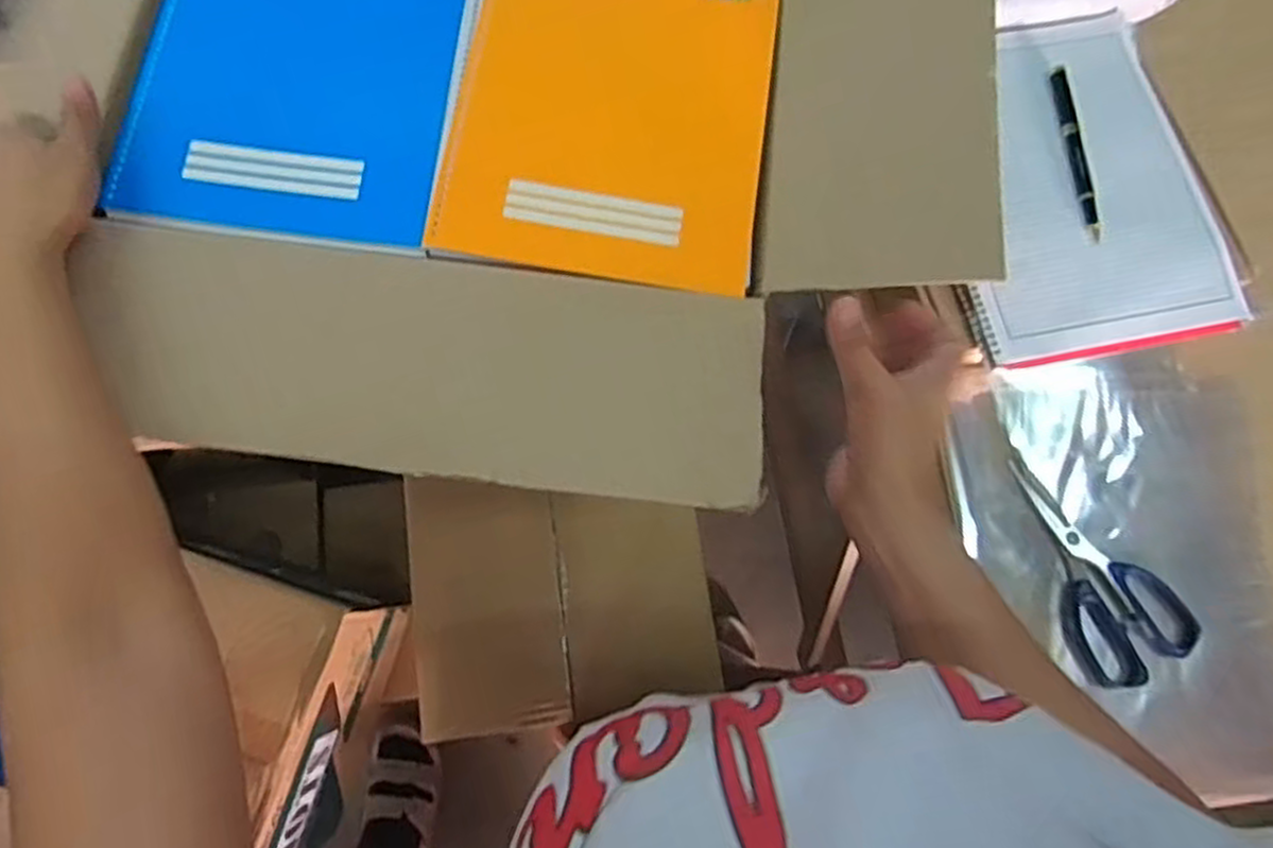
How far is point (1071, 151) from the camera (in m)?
0.63
